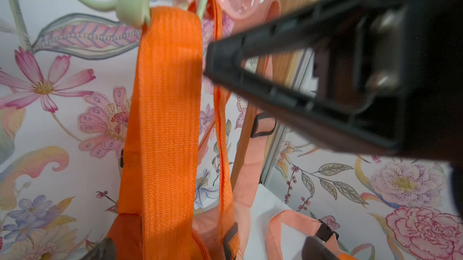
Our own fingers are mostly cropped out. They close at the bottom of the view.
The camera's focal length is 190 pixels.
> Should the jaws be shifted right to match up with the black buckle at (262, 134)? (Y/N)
Y
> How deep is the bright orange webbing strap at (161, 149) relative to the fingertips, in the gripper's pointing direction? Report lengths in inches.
1.5 in
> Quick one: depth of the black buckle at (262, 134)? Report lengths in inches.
9.3 in
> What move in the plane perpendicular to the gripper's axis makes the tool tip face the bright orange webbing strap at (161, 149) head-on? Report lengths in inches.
left by 1.2 in and up by 1.3 in
